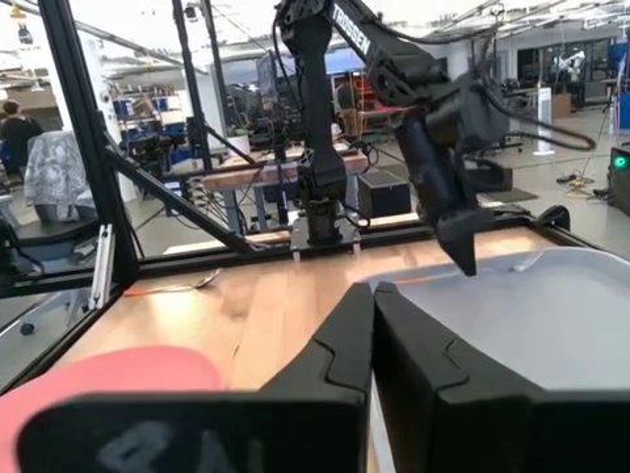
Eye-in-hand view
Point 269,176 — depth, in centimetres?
About 208.6 centimetres.

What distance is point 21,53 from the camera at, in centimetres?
About 463.9 centimetres.

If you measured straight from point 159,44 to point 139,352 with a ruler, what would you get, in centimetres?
About 504.0 centimetres.

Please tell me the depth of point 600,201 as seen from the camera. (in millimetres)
About 3656 millimetres.

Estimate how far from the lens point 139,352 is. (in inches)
About 19.1 inches.

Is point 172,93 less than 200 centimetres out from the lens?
No.

